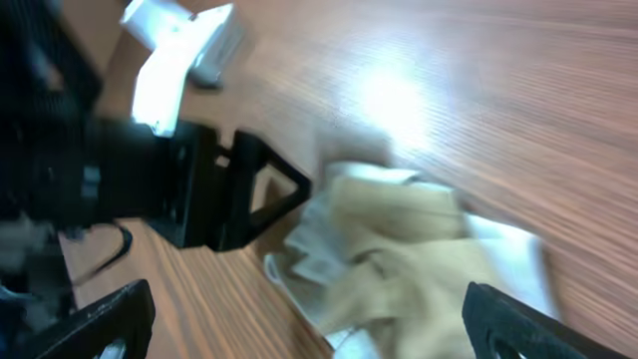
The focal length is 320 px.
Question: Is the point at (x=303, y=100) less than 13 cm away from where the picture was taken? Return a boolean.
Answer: False

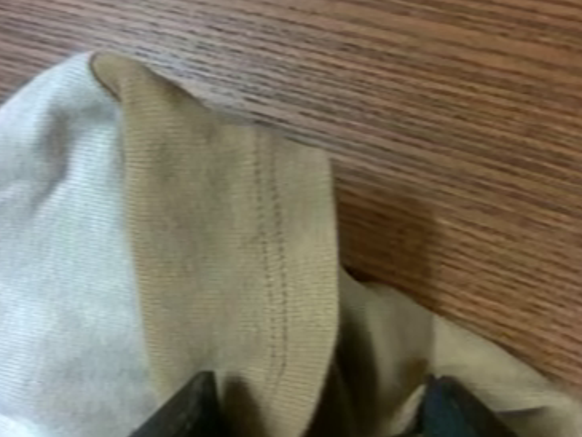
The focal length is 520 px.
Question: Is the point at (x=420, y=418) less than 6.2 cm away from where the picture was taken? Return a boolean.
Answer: False

